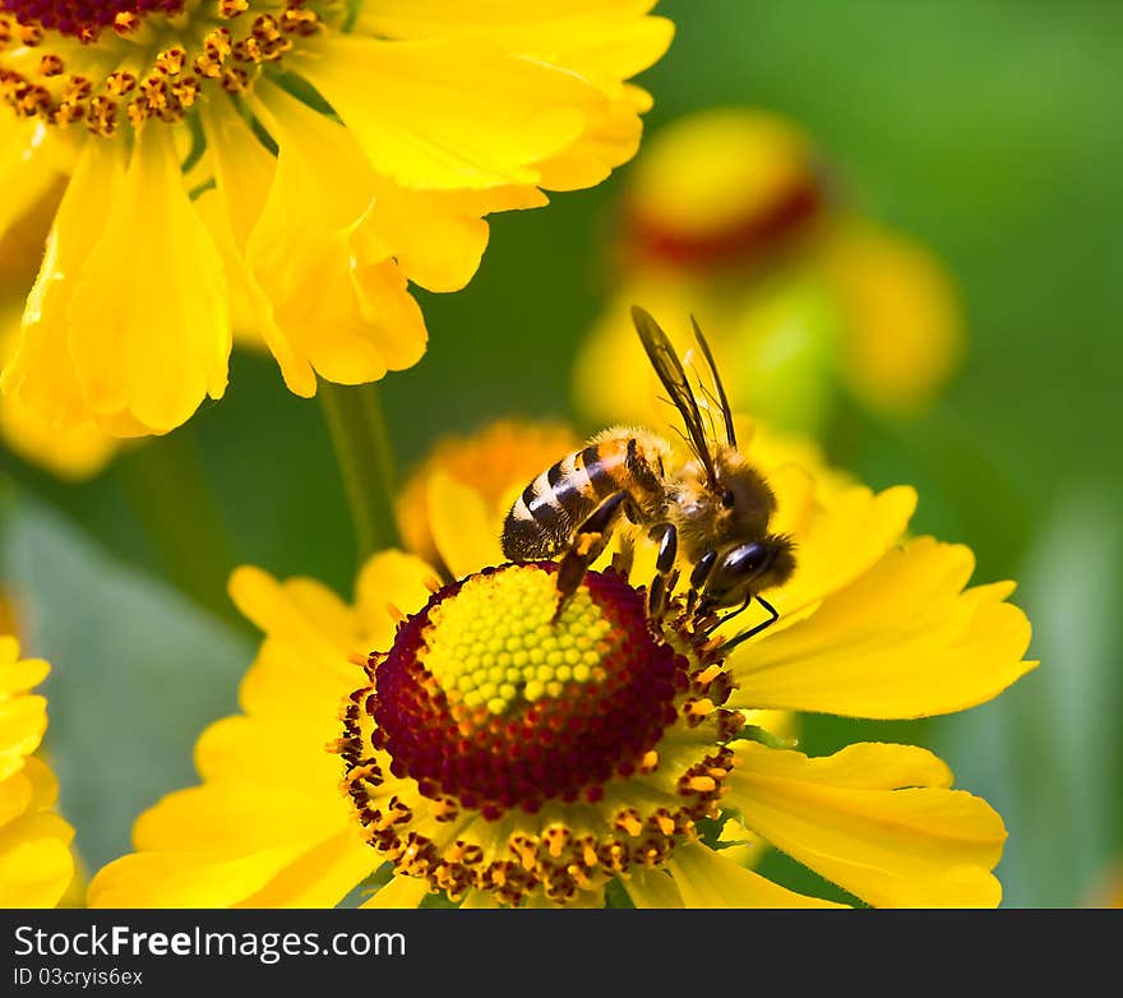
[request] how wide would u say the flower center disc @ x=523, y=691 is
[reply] approx. 13 mm
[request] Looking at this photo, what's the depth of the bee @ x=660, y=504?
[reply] approx. 127 mm
